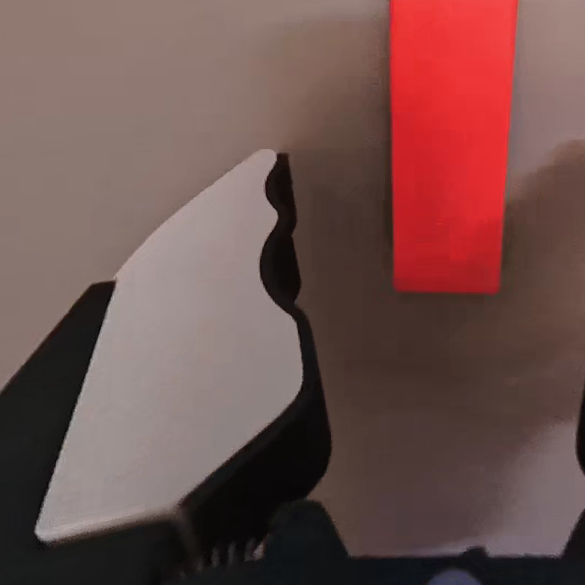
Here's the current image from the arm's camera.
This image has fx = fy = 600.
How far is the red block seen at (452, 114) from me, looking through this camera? 5.4 in
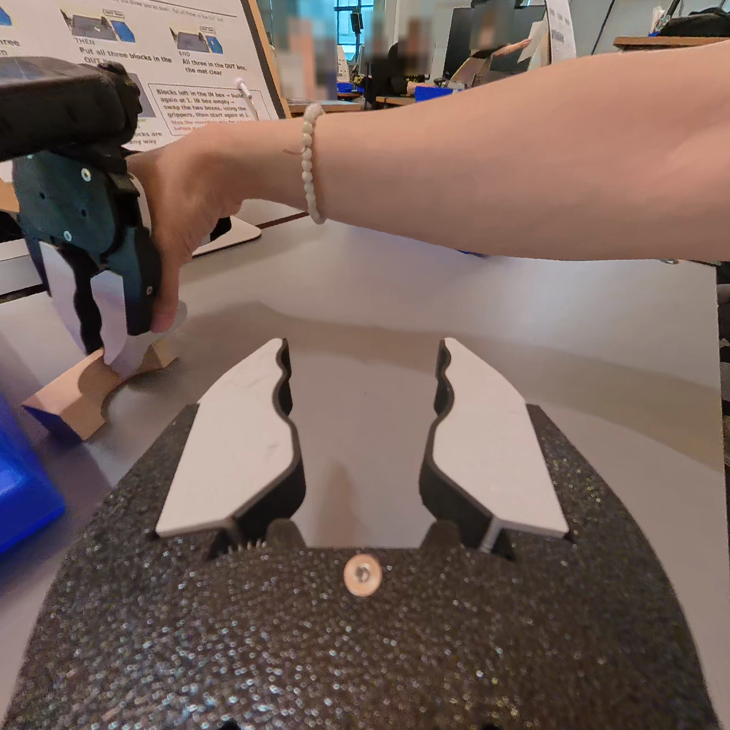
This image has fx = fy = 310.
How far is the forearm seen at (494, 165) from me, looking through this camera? 6.4 in
